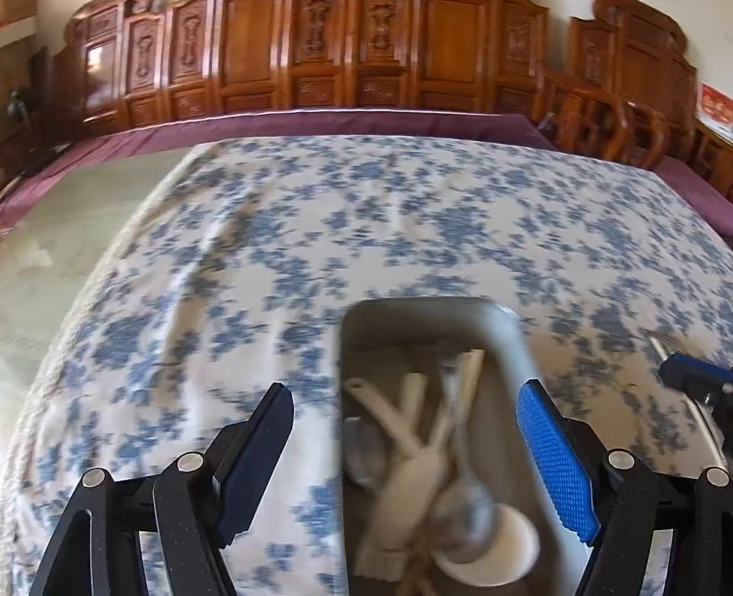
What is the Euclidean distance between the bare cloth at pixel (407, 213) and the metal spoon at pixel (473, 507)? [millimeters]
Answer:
332
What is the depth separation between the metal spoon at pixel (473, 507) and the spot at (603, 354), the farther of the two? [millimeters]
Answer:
92
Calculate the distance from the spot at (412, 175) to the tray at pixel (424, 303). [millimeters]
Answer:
313
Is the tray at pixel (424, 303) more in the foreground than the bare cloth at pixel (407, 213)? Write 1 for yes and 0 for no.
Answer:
1
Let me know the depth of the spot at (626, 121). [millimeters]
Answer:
622
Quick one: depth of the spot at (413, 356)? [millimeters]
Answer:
277
